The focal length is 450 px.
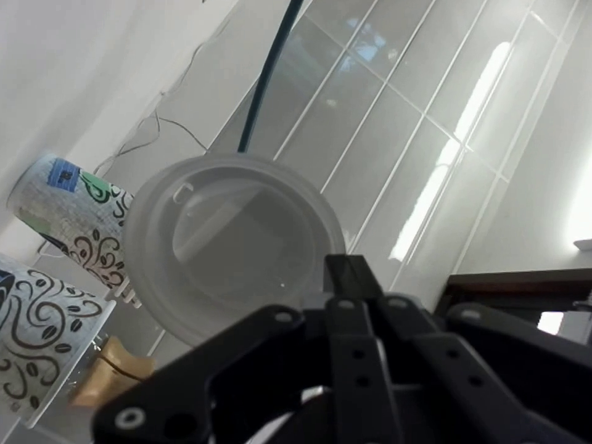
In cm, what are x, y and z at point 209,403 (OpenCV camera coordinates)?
(-1.8, 3.7, 9.0)

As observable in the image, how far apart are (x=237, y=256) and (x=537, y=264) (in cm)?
69.2

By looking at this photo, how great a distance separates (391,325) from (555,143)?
3.044ft

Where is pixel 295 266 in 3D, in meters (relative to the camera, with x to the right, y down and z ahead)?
(0.000, 0.019, 0.197)

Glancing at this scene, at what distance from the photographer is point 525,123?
39.20 inches

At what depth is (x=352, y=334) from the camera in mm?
107

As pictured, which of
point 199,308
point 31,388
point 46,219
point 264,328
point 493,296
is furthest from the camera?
point 493,296

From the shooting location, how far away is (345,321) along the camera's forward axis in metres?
0.117

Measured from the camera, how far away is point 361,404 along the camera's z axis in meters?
0.080

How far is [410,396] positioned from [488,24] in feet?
3.569

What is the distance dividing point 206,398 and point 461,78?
0.982 meters

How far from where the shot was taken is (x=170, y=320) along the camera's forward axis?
0.173 metres

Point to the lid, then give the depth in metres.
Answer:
[238,240], 0.196 metres

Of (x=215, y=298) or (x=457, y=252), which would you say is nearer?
(x=215, y=298)

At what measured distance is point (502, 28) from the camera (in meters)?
1.017

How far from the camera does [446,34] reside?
95.1cm

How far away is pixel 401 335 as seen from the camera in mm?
111

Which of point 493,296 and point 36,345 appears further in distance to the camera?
point 493,296
